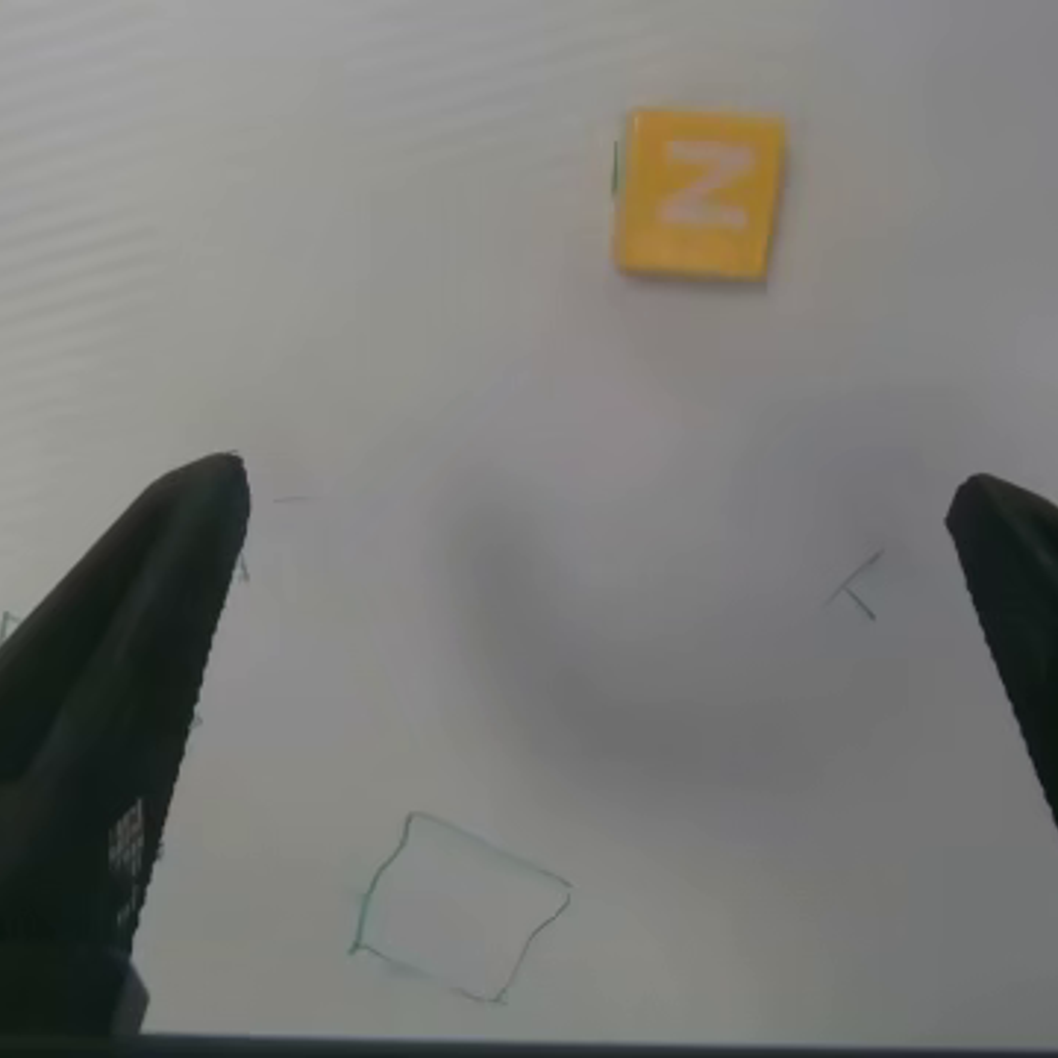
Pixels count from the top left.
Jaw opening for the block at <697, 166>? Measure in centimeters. 3.0 cm
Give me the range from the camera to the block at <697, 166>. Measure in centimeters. 18.2 cm
